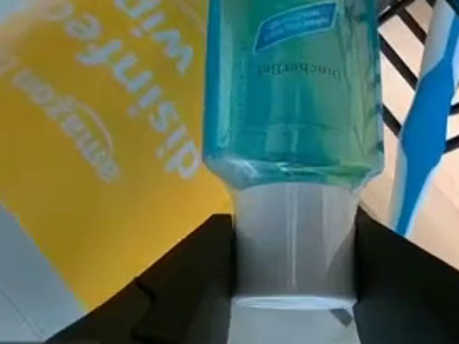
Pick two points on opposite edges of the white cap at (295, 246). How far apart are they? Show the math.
True span: about 2.0 cm
Endpoints: (237, 246), (351, 246)
Apparent span = 351 - 237 = 114 px
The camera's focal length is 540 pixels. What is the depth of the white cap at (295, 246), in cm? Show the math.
Depth = focal length * true span / apparent span = 540 * 2.0 / 114 = 9.5 cm
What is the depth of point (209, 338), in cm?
7.5
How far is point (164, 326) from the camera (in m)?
0.062
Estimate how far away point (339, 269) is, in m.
0.092
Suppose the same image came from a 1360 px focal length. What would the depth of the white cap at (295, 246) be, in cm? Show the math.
Depth = focal length * true span / apparent span = 1360 * 2.0 / 114 = 23.9 cm
